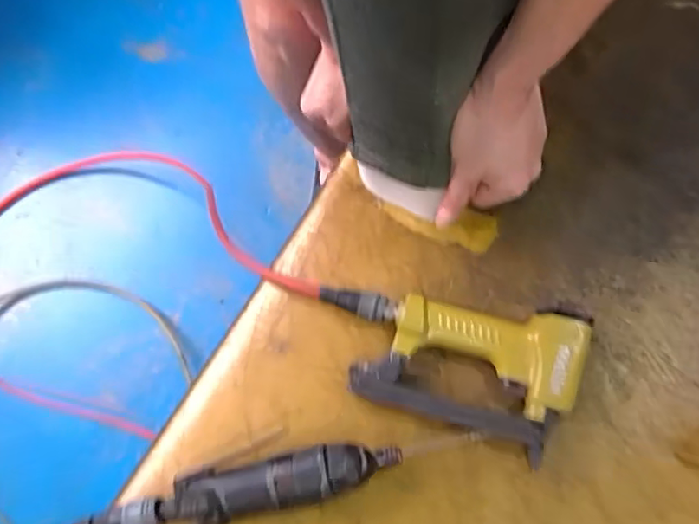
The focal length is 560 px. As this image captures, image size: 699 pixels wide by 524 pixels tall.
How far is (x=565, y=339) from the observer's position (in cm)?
45.8

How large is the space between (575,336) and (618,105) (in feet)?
0.867

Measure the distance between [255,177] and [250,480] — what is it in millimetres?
756

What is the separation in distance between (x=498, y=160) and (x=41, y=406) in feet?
2.917

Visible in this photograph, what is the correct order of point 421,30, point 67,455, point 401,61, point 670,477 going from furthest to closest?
point 67,455 > point 670,477 > point 401,61 > point 421,30

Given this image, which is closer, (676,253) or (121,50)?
(676,253)

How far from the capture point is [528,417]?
454 millimetres

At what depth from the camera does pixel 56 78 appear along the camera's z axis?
4.051 ft

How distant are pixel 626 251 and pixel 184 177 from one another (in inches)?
33.61

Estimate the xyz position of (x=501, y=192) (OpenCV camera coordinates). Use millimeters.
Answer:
(133, -60, 481)

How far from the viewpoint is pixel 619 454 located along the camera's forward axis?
46.1 cm

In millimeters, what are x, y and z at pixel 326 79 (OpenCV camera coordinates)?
(-15, -154, 509)

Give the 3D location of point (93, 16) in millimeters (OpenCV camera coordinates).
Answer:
(-502, -486, 1281)

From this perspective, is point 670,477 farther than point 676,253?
No

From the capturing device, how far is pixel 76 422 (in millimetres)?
969

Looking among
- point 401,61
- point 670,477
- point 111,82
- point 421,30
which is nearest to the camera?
point 421,30

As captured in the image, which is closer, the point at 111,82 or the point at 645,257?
the point at 645,257

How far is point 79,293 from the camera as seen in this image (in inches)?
42.28

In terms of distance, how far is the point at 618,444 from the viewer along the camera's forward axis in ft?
1.520

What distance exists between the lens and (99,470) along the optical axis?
91.1 centimetres

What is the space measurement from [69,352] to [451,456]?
806 millimetres

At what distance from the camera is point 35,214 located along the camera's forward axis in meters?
1.129

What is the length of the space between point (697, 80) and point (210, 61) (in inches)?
36.90
